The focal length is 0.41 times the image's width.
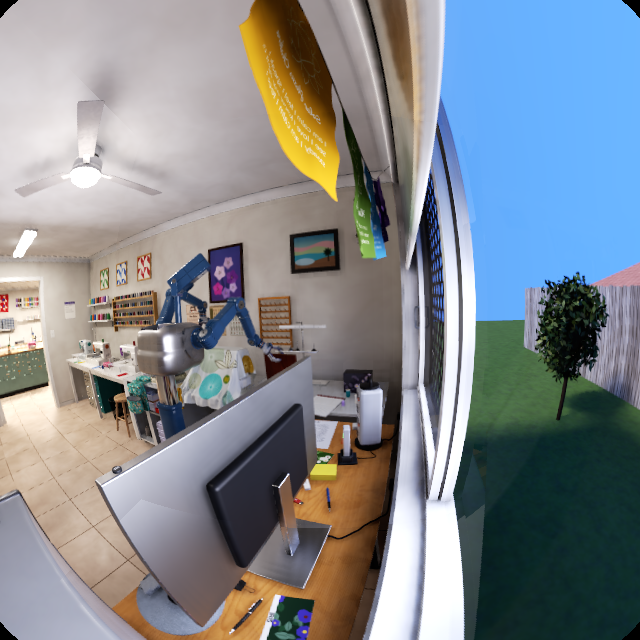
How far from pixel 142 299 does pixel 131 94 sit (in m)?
2.757

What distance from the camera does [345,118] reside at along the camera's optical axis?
392 mm

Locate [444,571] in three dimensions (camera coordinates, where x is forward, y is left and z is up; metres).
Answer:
(0.302, -0.238, -0.481)

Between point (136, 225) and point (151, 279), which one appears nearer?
point (136, 225)

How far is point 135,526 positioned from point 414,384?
142.3 centimetres

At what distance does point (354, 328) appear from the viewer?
2.096 meters

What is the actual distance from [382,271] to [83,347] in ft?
14.746

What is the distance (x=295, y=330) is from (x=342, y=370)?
52.1 cm

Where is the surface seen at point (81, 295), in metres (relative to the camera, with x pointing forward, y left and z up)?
(3.245, 4.099, 0.421)

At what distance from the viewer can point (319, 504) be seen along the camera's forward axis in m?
0.775

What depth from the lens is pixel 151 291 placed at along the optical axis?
281.0cm

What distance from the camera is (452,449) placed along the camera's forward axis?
1.629ft

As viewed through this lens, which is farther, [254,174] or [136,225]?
[136,225]

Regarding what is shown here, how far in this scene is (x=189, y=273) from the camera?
1.431m

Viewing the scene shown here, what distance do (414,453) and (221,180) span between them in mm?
2182

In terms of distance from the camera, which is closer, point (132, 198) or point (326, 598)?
point (326, 598)

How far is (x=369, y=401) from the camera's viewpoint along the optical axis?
3.633 feet

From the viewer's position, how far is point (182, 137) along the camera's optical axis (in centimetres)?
113.4

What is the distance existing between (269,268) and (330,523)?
200.0 cm

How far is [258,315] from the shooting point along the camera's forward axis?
2.352m

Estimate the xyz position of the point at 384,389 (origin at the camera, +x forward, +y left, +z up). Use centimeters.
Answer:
(186.3, -47.3, -51.0)

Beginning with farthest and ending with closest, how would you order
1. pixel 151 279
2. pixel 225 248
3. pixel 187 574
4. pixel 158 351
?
pixel 151 279 > pixel 225 248 > pixel 158 351 > pixel 187 574

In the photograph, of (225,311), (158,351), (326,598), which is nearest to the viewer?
(326,598)
